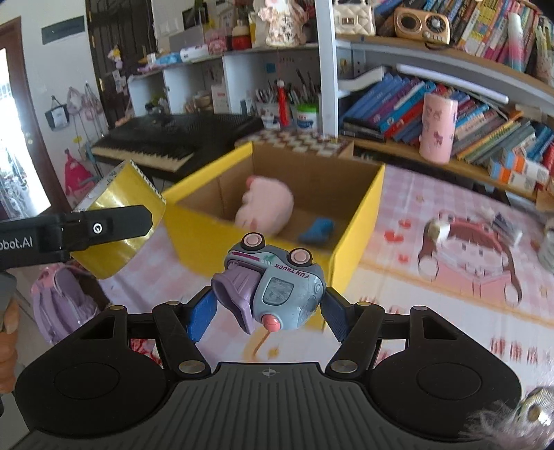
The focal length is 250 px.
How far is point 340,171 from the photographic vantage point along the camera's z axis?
1.222ft

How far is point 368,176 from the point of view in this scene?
1.141ft

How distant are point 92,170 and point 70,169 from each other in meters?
0.23

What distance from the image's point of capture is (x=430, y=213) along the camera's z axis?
1.390 ft

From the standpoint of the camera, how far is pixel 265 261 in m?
0.13

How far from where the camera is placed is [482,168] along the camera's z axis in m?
0.49

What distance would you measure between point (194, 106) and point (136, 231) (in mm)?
1120

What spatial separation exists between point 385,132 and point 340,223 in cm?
39.4

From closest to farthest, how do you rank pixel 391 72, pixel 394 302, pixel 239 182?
pixel 394 302 → pixel 239 182 → pixel 391 72

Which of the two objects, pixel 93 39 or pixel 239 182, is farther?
pixel 93 39

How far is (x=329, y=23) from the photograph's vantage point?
0.46 m

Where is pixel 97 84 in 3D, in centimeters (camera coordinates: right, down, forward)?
(-162.2, -138.8, 178.0)

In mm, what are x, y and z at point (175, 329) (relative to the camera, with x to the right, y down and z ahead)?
(-29, 32, 75)

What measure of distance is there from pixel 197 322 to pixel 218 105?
1.01 m

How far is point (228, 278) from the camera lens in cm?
12.2

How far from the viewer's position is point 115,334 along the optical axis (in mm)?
65

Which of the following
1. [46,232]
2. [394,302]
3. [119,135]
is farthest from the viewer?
[119,135]

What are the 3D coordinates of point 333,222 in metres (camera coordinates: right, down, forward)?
(0.110, -0.013, 0.418)

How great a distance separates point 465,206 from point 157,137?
3.252ft

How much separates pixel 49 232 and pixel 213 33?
3.135 ft

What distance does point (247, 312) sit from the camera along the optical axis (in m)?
0.12

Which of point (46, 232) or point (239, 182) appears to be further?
point (239, 182)

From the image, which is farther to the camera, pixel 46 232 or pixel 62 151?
pixel 62 151
